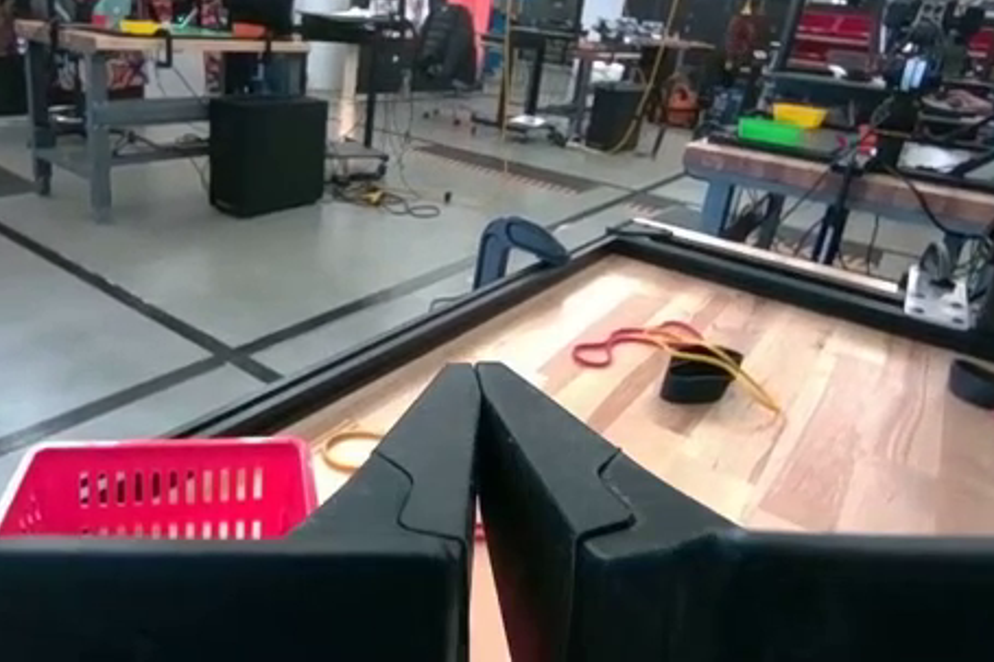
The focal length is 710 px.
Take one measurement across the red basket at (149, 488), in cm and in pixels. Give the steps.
Physical size ≈ 11.3 cm
Edge pixels: (5, 490), (315, 487)
Size in the image = √((315 - 5)² + (490 - 487)²) = 310 px
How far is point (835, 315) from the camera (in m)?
0.681
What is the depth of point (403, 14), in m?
4.330
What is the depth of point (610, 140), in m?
5.360
